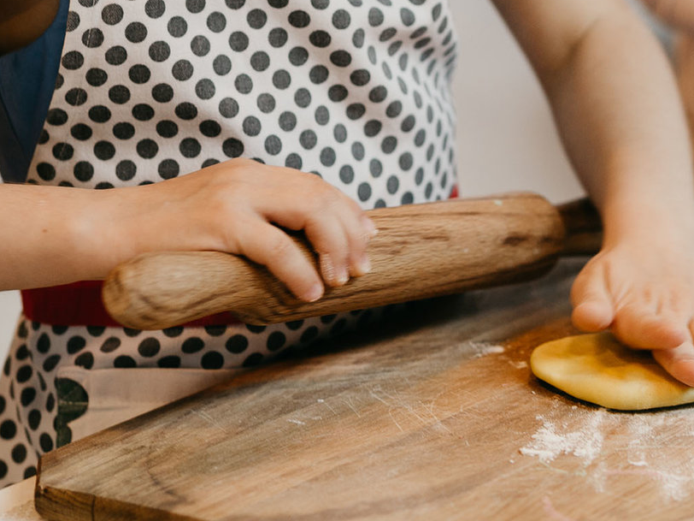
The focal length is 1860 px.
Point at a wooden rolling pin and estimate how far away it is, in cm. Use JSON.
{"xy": [395, 258], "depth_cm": 91.7}
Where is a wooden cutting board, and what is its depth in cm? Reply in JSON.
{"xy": [561, 469], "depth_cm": 81.2}
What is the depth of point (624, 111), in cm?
108.2
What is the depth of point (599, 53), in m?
1.111
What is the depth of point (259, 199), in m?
0.842
